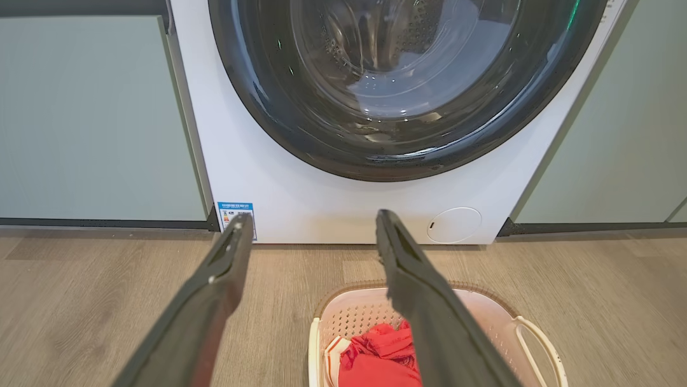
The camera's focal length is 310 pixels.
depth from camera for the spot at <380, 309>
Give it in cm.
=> 50.4
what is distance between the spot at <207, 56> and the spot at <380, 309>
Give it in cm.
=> 45.1
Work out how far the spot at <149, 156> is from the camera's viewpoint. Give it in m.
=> 0.512
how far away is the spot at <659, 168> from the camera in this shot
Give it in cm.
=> 65.2
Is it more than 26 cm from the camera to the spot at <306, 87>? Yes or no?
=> Yes
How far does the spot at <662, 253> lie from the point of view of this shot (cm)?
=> 81.1
